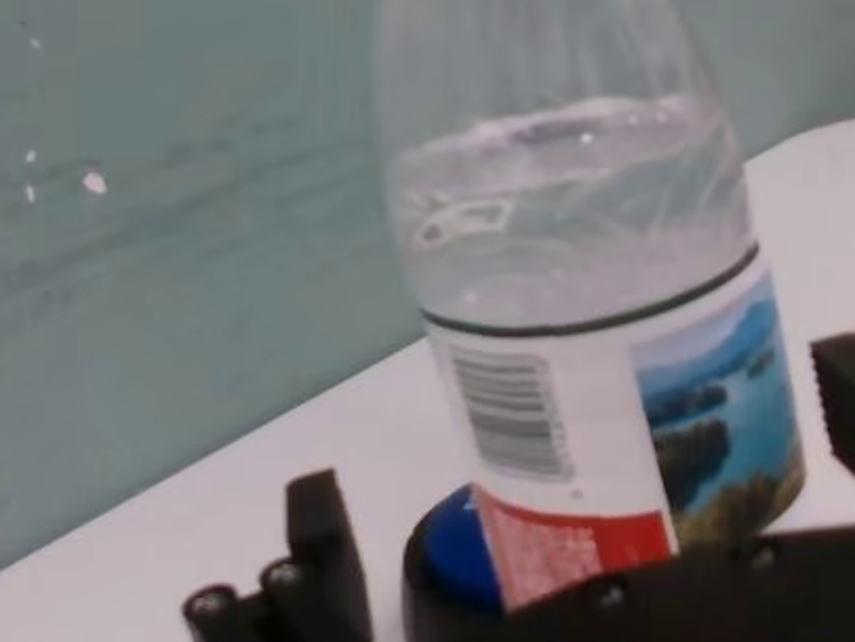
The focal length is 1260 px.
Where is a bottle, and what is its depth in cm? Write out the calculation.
Position in the image: (567, 198)
Endpoints: (387, 195), (718, 96)
Size in the image = √((718 − 387)² + (195 − 96)²) = 345 px
True size ≈ 6.1 cm
Depth = focal length × true size ÷ size in the image = 1260 × 6.1 ÷ 345 = 22.3 cm
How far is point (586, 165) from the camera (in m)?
0.21
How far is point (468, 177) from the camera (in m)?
0.22
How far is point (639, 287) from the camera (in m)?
0.21
